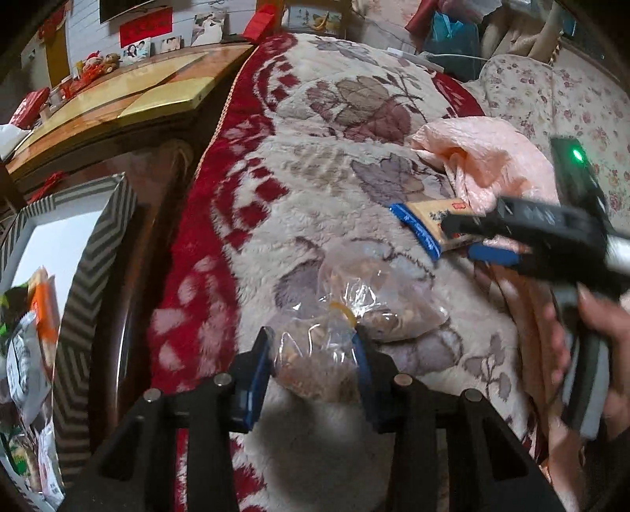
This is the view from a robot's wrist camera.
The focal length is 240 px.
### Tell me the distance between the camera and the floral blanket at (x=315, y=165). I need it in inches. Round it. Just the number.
10

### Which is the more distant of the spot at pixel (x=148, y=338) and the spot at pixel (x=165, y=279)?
spot at pixel (x=165, y=279)

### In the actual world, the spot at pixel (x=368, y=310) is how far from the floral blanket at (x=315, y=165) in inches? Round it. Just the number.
7

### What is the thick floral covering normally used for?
Keeping warm or covering a bed or sofa

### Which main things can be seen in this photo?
Blanket, plastic bag, blue and tan packet, box of packets, pink cloth, wooden table, handheld device, gripper

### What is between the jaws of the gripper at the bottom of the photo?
A clear plastic bag

